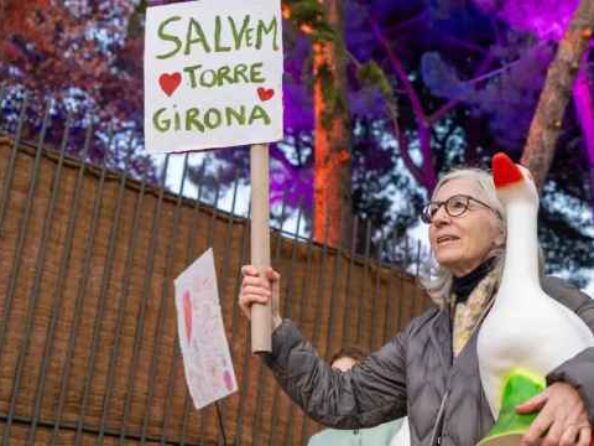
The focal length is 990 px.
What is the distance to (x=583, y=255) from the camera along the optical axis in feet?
55.6

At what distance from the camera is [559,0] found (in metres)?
13.0

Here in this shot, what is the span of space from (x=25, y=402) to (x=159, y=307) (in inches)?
35.0

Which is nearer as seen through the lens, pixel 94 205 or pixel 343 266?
pixel 94 205

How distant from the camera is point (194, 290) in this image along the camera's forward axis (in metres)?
4.38

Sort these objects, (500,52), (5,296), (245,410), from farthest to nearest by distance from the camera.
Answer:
(500,52) > (245,410) > (5,296)

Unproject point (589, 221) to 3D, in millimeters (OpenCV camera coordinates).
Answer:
(4998, -32, 16896)

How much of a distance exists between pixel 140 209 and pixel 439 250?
3106 millimetres

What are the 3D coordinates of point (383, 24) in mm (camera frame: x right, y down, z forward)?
(1430, -3302, 16496)

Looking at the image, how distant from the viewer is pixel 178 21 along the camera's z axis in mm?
2720

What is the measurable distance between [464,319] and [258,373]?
3512mm

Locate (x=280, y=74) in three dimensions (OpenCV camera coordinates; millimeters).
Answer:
(-44, -393, 2642)

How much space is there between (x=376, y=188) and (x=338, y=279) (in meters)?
11.6

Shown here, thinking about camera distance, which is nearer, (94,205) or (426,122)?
(94,205)

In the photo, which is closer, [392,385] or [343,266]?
[392,385]

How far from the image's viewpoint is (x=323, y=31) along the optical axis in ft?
23.0

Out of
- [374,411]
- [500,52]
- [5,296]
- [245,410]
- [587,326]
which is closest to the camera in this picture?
[587,326]

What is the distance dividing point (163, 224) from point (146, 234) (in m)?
0.14

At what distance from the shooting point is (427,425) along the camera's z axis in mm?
2090

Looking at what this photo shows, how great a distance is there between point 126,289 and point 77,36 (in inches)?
450

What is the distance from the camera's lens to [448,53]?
1656 cm

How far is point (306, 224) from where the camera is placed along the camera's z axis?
15.8 meters

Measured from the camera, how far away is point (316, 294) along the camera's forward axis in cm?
600
